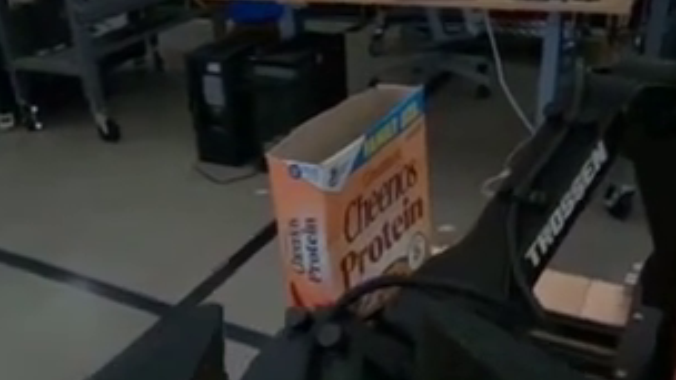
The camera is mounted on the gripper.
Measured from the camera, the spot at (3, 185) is 3.4 m away.
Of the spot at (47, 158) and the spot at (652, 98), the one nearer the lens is the spot at (652, 98).
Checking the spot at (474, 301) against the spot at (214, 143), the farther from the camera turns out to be the spot at (214, 143).
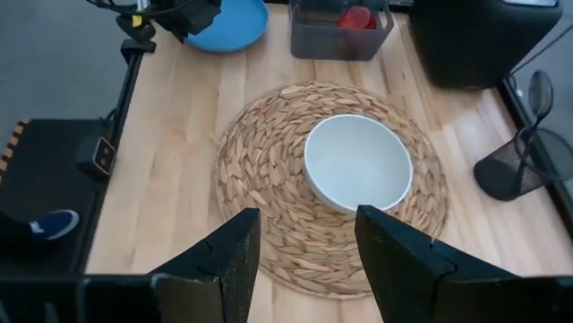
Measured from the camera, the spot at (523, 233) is 0.5 m away.
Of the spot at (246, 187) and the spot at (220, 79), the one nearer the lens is the spot at (246, 187).
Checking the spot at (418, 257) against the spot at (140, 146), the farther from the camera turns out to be the spot at (140, 146).
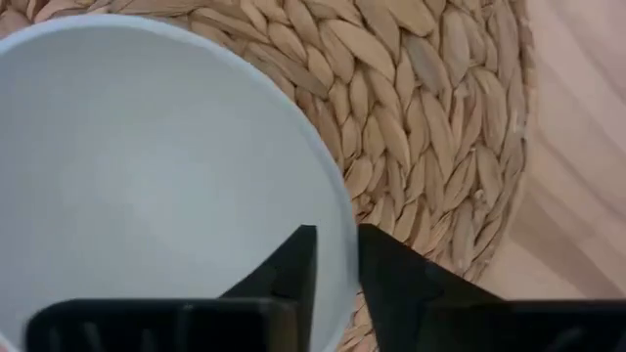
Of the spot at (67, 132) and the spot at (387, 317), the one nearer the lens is the spot at (387, 317).
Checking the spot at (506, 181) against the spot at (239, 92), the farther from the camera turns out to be the spot at (506, 181).
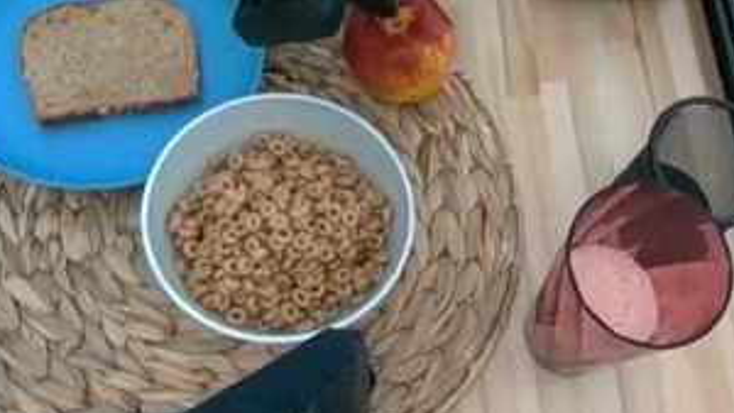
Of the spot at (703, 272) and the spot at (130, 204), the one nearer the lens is the spot at (703, 272).
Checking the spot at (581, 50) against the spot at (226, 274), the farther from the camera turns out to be the spot at (581, 50).
